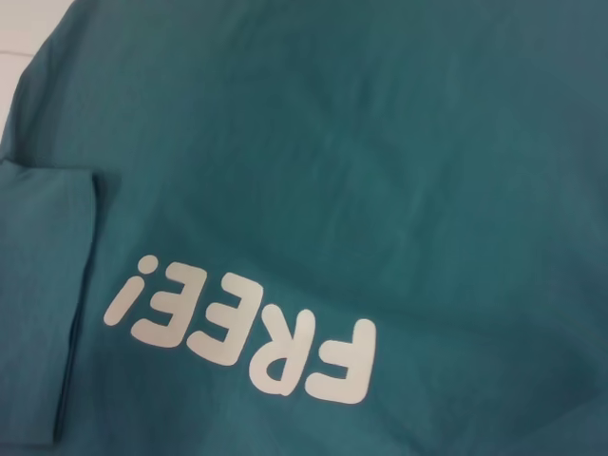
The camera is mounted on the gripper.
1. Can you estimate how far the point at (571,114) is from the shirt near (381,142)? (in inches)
4.4
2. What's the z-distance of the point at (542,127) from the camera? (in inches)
13.5
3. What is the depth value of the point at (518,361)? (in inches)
11.5
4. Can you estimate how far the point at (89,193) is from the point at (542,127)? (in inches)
12.1
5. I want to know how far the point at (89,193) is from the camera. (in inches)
16.5
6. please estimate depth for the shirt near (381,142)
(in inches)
14.6
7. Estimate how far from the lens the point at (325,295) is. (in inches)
13.2
